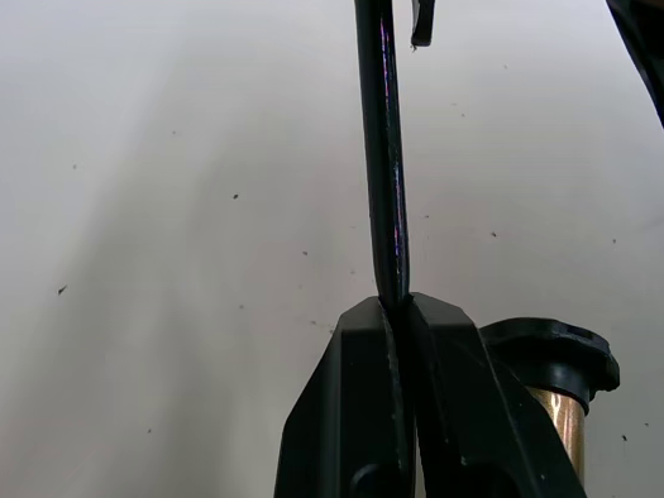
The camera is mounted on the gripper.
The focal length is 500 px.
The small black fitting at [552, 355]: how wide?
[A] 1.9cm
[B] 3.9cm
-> [A]
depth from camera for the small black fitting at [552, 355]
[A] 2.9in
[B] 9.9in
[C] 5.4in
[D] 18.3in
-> [C]
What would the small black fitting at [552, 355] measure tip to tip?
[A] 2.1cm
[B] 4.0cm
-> [B]
